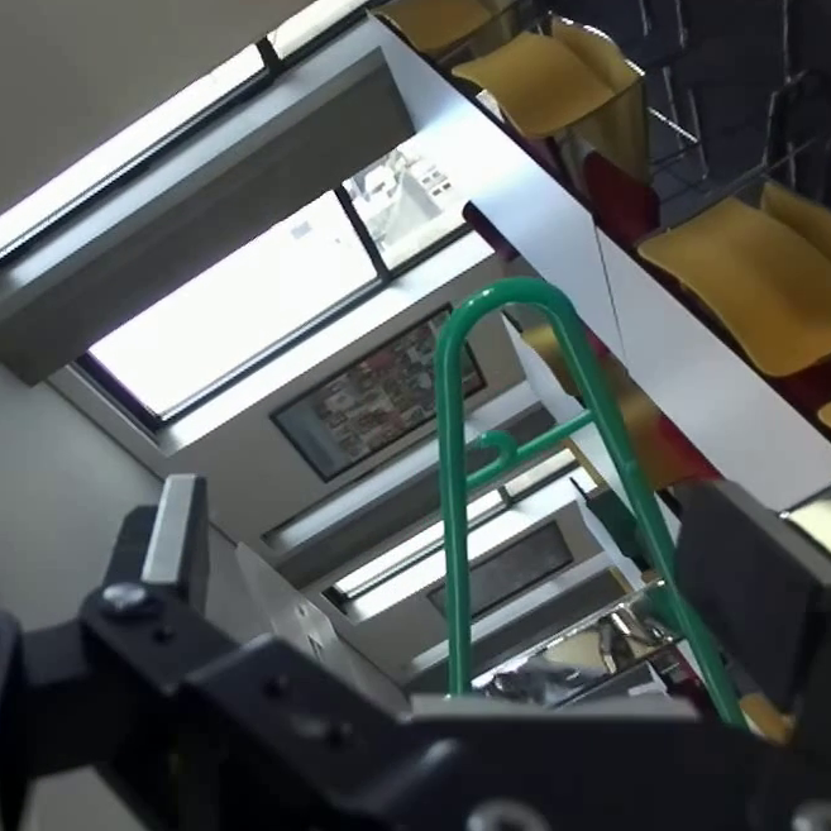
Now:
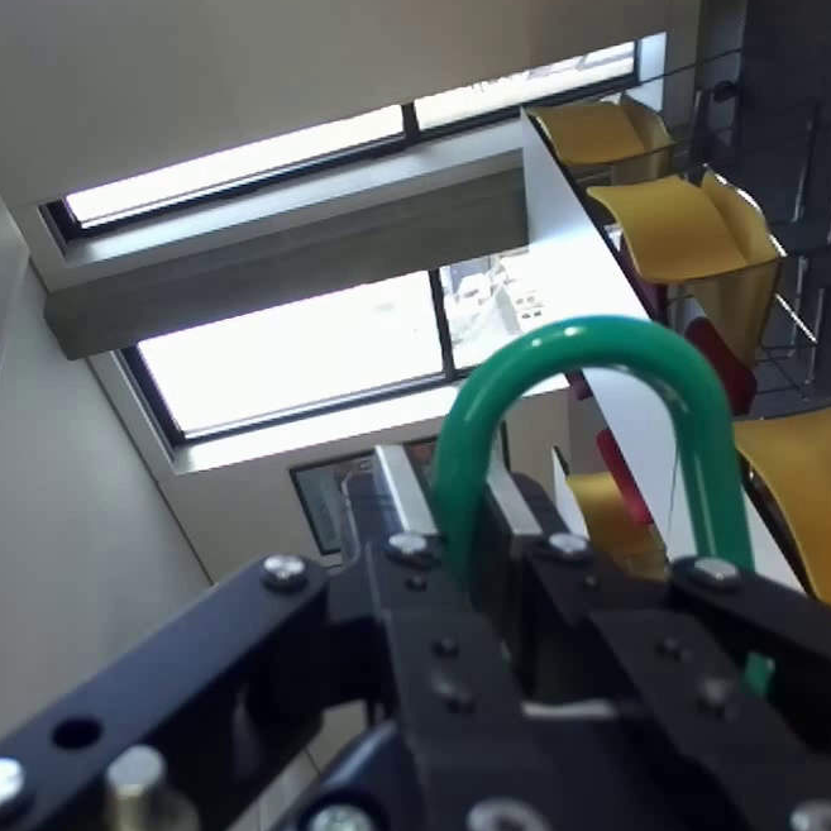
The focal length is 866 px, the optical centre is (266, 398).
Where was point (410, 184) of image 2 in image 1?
[289, 114]
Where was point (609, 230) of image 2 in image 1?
[483, 102]
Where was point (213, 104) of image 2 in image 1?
[80, 101]
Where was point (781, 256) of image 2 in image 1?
[641, 76]
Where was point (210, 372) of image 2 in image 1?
[164, 351]
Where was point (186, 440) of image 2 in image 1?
[164, 422]
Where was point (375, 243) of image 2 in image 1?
[275, 180]
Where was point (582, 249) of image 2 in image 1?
[466, 124]
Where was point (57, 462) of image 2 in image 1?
[55, 484]
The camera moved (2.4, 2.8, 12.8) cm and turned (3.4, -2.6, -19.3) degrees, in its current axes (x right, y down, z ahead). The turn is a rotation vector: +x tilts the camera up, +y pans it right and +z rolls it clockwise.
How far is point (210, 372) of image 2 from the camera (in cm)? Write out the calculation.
Match in image 1: (164, 351)
Lens distortion: small
With the camera's turn undone = (164, 351) rotated by (-3.4, 2.6, 19.3) degrees = (216, 377)
Disparity in x = 216 - 210 = 6 px, too small to triangulate
Depth ≈ 459.5 cm
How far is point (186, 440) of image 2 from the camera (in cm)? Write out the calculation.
Match in image 1: (164, 422)
Lens distortion: small
With the camera's turn undone = (164, 422) rotated by (-3.4, 2.6, 19.3) degrees = (192, 444)
Disparity in x = 192 - 186 = 6 px, too small to triangulate
Depth ≈ 488.3 cm
